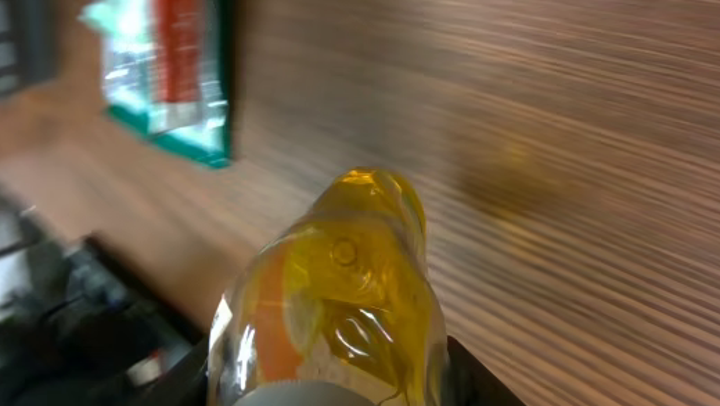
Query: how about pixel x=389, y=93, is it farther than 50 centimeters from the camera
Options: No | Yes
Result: No
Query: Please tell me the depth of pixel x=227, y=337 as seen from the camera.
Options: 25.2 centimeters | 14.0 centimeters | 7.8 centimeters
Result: 7.8 centimeters
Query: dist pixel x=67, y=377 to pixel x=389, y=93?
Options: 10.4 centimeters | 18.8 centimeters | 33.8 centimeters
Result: 33.8 centimeters
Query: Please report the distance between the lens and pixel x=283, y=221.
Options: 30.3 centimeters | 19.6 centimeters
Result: 30.3 centimeters
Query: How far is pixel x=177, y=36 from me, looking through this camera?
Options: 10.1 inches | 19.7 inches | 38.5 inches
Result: 10.1 inches
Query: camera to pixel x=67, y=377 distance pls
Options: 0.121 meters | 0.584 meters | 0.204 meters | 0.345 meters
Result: 0.345 meters
